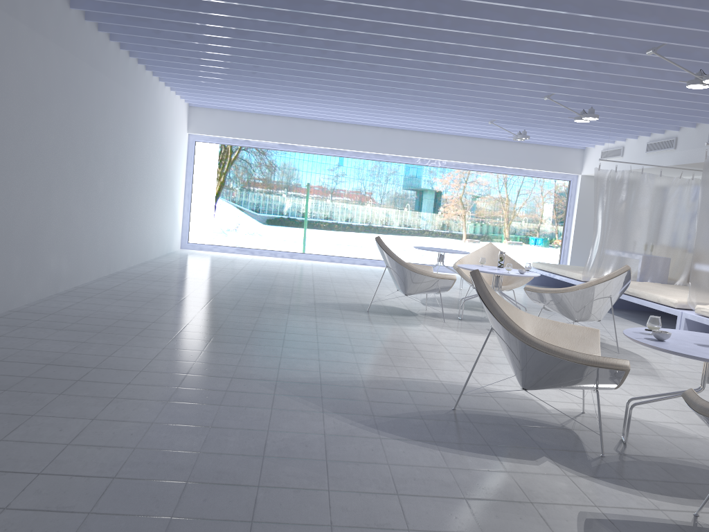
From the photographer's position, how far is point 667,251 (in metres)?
8.40

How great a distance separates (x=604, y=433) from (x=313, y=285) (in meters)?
4.92

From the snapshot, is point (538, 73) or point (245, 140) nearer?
point (538, 73)

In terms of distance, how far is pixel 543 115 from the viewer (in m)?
8.06

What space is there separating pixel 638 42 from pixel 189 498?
4.75m

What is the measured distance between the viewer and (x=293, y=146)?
10.8 meters

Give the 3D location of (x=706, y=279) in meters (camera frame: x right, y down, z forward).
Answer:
(3.54, 0.14, 6.17)

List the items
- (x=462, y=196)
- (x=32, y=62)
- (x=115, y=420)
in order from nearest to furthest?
1. (x=115, y=420)
2. (x=32, y=62)
3. (x=462, y=196)

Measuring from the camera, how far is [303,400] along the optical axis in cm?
317

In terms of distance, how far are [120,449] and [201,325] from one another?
237 cm

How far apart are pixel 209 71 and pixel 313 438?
229 inches

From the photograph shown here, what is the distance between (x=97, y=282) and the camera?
248 inches

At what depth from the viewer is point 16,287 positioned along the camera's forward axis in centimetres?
469

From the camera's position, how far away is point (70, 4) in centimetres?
520

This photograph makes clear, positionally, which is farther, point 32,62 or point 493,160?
point 493,160

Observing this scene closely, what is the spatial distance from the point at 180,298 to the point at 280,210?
6844 mm

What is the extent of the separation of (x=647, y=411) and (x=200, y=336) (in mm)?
2941

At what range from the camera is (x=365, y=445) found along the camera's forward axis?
8.70 ft

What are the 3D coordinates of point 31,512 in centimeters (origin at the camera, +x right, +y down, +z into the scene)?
(-98, 75, 186)

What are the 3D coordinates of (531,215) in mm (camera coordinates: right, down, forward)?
(3715, -1069, 12894)

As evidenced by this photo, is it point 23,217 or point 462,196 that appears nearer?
point 23,217

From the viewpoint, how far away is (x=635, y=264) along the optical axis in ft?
27.5

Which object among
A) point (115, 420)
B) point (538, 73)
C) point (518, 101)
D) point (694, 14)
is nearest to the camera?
point (115, 420)
